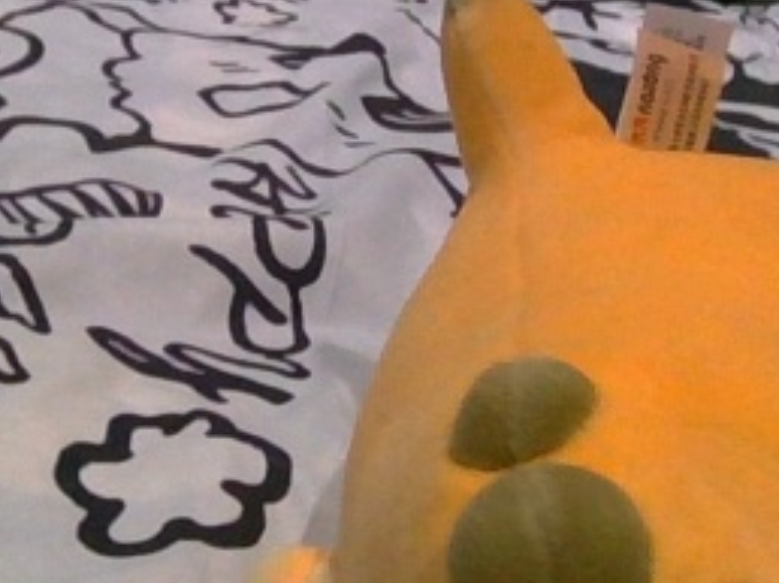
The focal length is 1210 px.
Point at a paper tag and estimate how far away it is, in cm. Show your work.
Position in the image: (680, 40)
Opposite edges: (636, 70), (721, 92)
Apparent span = sqrt((721 - 636)^2 + (92 - 70)^2) = 88 px
Actual span: about 2.0 cm
Depth = focal length * actual span / apparent span = 1210 * 2.0 / 88 = 27.5 cm
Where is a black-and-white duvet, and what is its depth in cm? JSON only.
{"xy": [98, 176], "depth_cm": 56.6}
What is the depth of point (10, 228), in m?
0.432
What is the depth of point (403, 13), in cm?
95.5
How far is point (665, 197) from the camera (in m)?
0.222
